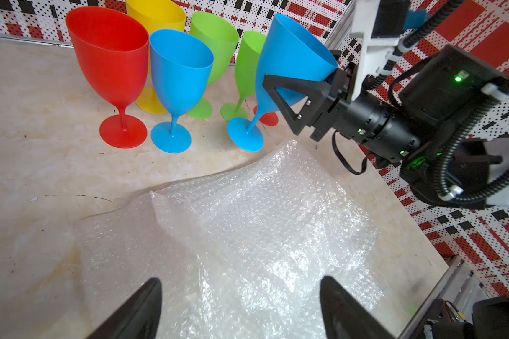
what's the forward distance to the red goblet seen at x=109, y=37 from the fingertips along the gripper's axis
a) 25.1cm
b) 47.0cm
a) 25.1cm
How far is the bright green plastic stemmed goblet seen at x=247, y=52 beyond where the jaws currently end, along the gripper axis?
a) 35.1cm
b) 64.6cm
a) 35.1cm
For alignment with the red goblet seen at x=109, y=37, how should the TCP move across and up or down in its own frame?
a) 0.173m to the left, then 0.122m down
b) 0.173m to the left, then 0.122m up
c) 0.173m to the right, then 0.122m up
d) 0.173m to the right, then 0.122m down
b) 0.173m to the left, then 0.122m up
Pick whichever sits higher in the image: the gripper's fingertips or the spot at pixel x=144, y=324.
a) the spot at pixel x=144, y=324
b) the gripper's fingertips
b) the gripper's fingertips
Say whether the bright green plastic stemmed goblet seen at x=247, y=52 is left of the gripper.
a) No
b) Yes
a) No
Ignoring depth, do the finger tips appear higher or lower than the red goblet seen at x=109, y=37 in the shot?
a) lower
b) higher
a) lower
